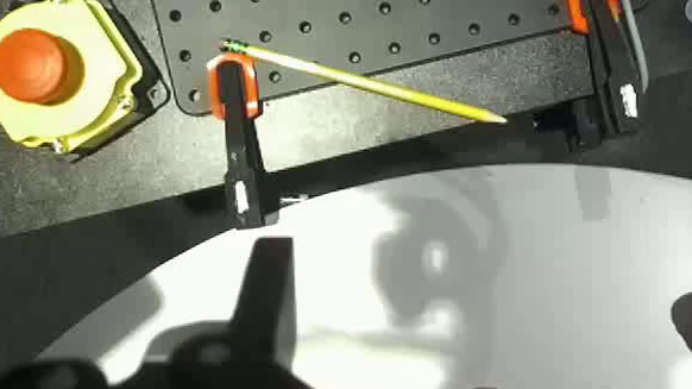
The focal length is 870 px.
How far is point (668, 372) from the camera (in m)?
0.583
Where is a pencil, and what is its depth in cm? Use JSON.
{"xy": [375, 86], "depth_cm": 53.5}
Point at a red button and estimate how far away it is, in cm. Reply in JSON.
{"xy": [49, 73], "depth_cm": 45.8}
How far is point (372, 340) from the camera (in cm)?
58.2
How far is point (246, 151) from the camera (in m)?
0.521
